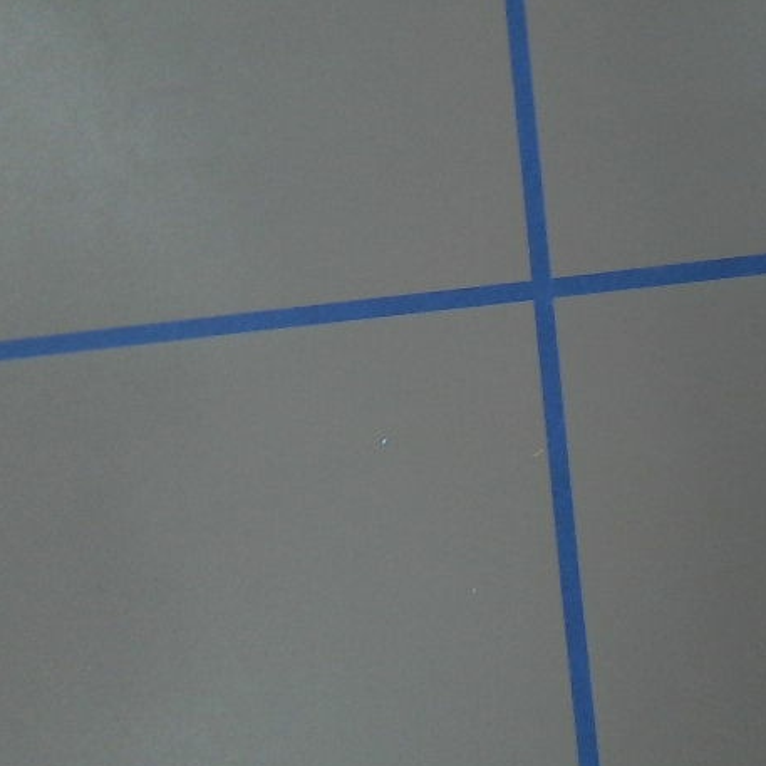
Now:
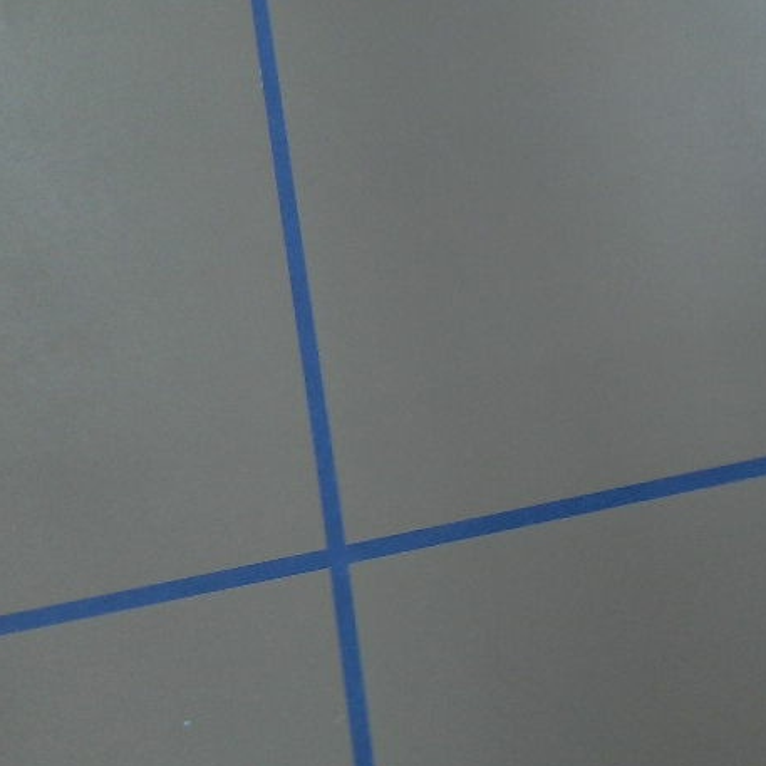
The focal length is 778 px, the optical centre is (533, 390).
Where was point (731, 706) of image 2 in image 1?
out of view
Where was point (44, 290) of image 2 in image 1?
out of view
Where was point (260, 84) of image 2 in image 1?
out of view
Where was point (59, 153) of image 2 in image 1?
out of view
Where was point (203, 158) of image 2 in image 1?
out of view
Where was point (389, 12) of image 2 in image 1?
out of view
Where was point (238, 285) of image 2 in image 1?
out of view
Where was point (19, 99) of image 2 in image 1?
out of view
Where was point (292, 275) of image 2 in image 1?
out of view
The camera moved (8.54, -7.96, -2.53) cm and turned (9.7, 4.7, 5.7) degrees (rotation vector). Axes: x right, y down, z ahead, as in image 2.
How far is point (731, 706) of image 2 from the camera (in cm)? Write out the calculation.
In image 1: out of view, so can't triangulate
Depth ≈ 40.7 cm
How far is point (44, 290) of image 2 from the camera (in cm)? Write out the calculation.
In image 1: out of view, so can't triangulate
Depth ≈ 44.3 cm
